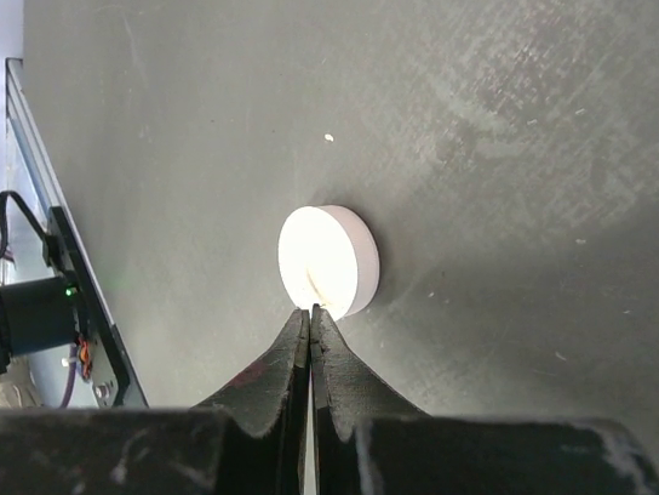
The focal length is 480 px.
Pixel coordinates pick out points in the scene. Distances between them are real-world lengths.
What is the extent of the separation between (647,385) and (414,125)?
0.278 ft

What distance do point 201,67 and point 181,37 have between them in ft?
0.08

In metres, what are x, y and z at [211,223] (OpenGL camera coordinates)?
(-0.058, 0.012, -0.234)

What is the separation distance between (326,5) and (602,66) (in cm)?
8.9

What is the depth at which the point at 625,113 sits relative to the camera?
3.78 inches

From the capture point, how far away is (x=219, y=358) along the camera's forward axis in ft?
0.83

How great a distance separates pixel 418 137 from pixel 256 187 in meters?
0.09

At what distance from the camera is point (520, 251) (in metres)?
0.12

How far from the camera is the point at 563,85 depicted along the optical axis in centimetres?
10.4

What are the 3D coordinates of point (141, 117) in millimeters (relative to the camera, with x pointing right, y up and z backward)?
(-111, 77, -278)

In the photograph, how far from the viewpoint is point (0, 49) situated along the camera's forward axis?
0.52 m

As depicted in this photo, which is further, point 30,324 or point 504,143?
point 30,324

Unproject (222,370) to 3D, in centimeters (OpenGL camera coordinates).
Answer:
(-5.8, -6.6, -25.3)

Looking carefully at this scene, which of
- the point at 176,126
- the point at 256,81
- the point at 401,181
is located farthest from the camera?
the point at 176,126

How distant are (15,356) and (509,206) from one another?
1.371 ft

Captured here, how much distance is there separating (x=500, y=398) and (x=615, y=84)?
0.267 feet

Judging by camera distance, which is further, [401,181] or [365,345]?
[365,345]

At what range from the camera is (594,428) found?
33 millimetres

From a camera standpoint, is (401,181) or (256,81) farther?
(256,81)

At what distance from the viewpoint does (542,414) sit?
0.393 feet

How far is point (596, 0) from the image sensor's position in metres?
0.10

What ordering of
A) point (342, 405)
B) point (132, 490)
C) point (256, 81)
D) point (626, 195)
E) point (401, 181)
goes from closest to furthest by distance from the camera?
point (132, 490) < point (342, 405) < point (626, 195) < point (401, 181) < point (256, 81)

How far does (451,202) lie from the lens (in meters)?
0.13
